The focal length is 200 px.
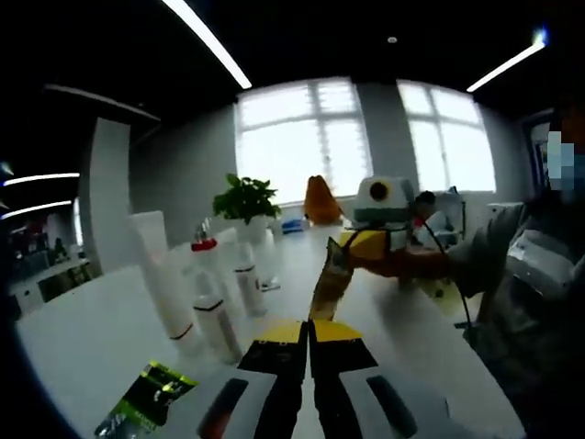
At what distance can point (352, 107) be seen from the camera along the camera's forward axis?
2.16 metres

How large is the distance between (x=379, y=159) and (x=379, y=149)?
134 millimetres

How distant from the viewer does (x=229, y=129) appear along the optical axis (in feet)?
7.75

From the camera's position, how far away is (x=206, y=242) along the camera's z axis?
0.941ft

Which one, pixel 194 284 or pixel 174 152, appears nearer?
pixel 194 284

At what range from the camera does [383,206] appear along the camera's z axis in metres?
0.24

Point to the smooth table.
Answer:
(83,348)

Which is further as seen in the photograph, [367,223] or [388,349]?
[367,223]

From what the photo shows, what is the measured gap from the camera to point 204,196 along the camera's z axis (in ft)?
8.16

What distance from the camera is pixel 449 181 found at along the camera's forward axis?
6.554ft

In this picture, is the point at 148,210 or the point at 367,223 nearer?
the point at 367,223

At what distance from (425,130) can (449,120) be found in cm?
56.8

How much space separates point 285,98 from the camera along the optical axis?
7.459 ft

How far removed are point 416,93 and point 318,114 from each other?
5.022ft

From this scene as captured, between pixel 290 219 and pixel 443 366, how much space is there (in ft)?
3.58

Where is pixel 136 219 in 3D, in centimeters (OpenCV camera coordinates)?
(-17.1, -0.4, 16.2)

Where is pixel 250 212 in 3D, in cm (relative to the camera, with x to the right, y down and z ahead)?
(-21.5, -3.6, 97.7)

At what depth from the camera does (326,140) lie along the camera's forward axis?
227.0cm
